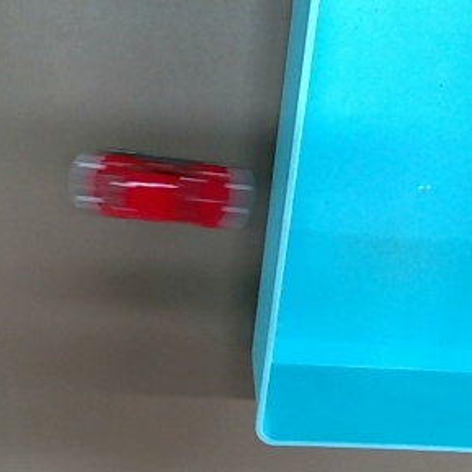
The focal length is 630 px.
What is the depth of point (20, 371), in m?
0.53
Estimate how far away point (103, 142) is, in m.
0.45
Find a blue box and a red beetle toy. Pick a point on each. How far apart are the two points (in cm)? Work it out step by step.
Blue box: at (469, 236), depth ≈ 47.7 cm
Red beetle toy: at (121, 185), depth ≈ 43.1 cm
Gap in the image plane ≈ 26.3 cm
Depth gap = 47.7 − 43.1 = 4.6 cm
Distance = √(gap in the image plane² + depth gap²) = √(26.3² + 4.6²) = 26.7 cm
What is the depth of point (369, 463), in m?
0.56
